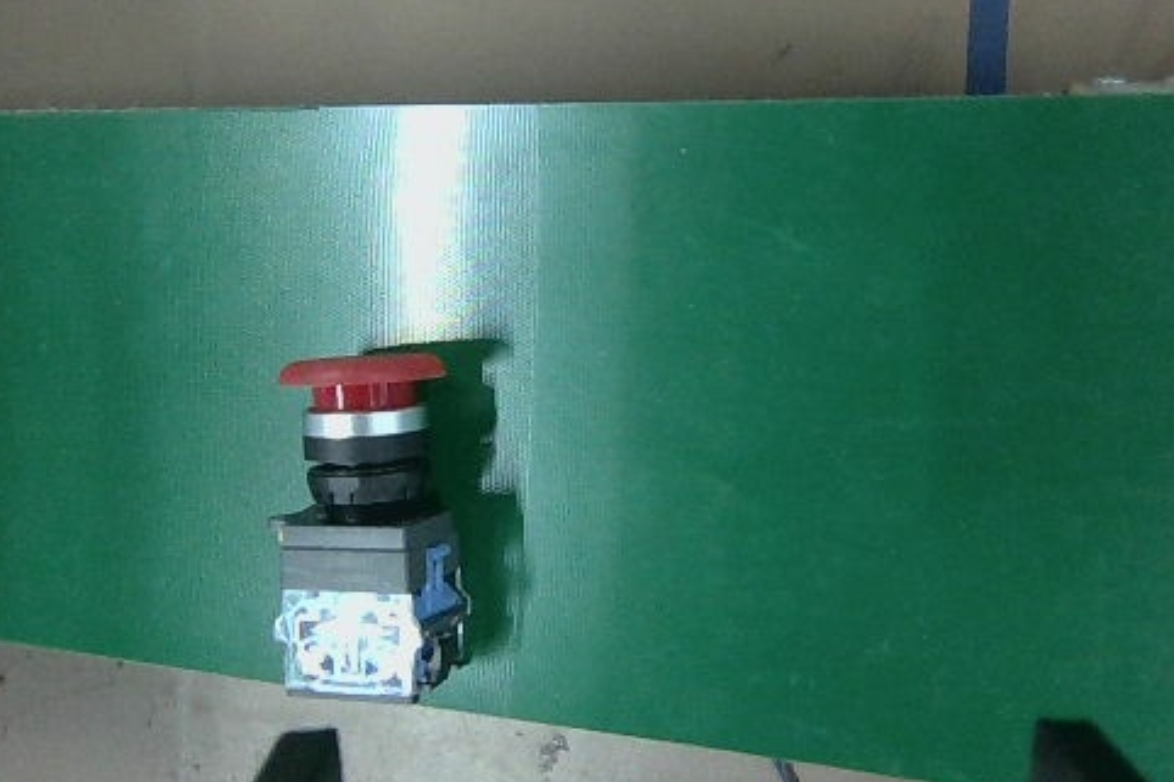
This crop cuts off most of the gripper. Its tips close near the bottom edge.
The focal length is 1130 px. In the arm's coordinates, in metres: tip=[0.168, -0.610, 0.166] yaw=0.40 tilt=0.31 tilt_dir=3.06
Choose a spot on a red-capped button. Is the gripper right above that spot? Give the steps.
Red-capped button: at (344, 381)
Spot straight below the gripper: (779, 602)
Offset right in the picture: about -0.099 m
Offset up in the picture: about 0.054 m
Picture right, in the arm's axes = (cos(yaw), sin(yaw)) = (cos(0.40), sin(0.40)) = (0.921, 0.389)
Picture up, in the arm's axes = (-sin(yaw), cos(yaw)) = (-0.389, 0.921)
Move = offset right * picture right + offset up * picture up = -0.099 * (0.921, 0.389) + 0.054 * (-0.389, 0.921) = (-0.112, 0.011) m
Goal = tip + move = (0.168, -0.610) + (-0.112, 0.011) = (0.056, -0.599) m
Length of the move = sqrt((-0.112)^2 + 0.011^2) = 0.113 m
Lined up (within 0.02 m)? 0.113 >= 0.02, so no
